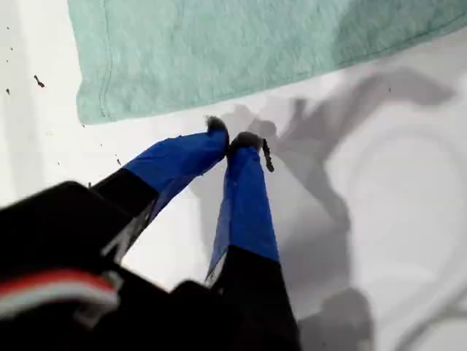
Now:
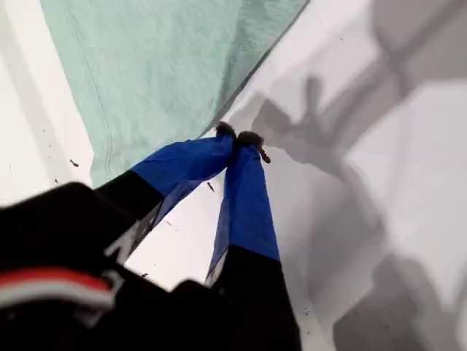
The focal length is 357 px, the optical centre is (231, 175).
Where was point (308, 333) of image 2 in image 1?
hidden
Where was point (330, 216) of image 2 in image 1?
[311, 241]
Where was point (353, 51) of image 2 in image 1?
[396, 112]
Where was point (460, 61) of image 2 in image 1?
out of view
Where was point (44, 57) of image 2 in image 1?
out of view
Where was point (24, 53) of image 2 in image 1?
out of view
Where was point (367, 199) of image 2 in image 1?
[351, 240]
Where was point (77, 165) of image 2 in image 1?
[43, 86]
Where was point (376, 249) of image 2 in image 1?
[340, 280]
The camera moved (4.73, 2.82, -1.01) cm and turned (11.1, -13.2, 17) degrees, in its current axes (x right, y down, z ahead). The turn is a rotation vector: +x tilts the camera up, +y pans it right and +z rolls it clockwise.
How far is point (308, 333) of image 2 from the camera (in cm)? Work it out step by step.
In image 1: hidden, so can't triangulate
Estimated depth ≈ 19.4 cm
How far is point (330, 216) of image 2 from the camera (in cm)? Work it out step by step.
In image 1: (311, 241)
Lens distortion: small
With the camera's turn undone = (311, 241) rotated by (-11.1, 13.2, -17) degrees = (440, 281)
Shift in x = 440 - 330 = 110 px
Pixels from centre = 440 - 231 = 209 px
Depth = (focal length · move right - pixels from centre · move ahead) / shift = (357 · 4.73 - 209 · (-1.01)) / 110 = (1688.61 - (-211.09)) / 110 = 1899.7 / 110 = 17.3 cm
